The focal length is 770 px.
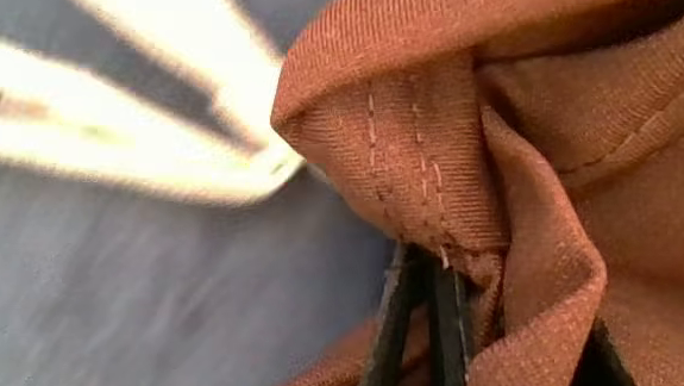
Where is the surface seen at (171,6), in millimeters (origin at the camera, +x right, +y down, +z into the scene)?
(-27, -30, 130)

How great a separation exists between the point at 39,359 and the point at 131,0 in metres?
0.059

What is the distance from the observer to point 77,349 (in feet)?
0.408

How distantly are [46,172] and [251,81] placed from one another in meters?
0.036

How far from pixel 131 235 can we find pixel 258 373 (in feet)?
0.102

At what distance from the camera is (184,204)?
0.131 metres

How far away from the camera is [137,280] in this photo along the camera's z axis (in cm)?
12.8

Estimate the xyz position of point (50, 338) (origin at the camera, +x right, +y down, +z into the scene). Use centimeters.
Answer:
(-4.6, 2.3, 12.4)

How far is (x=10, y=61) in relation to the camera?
126mm

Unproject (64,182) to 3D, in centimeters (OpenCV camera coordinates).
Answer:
(-4.4, -0.1, 12.8)

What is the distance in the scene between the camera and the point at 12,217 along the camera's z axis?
12.6 cm

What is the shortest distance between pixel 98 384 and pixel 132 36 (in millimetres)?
57

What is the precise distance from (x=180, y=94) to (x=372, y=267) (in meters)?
0.044

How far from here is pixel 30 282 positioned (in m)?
0.125

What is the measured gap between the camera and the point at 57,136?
0.126m

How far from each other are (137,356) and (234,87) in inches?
1.85

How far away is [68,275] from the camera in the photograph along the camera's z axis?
12.6 centimetres

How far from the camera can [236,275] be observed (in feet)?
0.430
